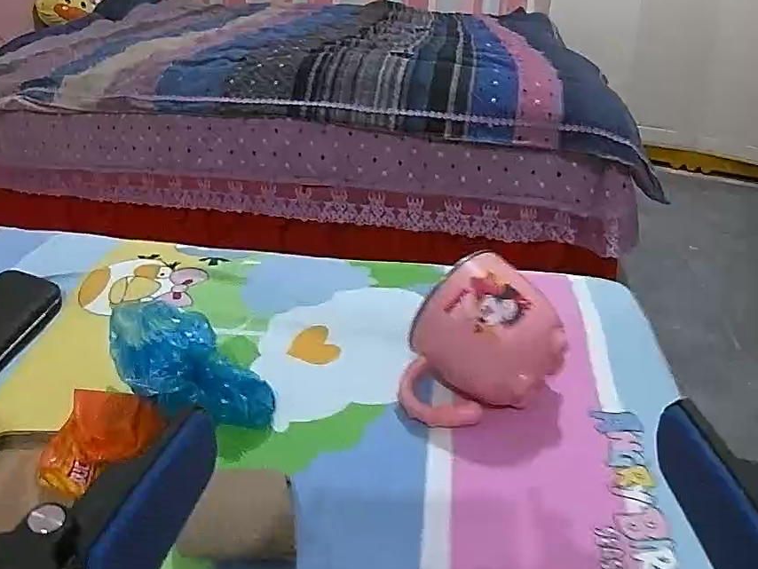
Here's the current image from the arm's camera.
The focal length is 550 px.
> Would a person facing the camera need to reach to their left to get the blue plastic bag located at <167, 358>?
no
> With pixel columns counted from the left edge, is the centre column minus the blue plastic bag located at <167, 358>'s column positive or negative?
positive
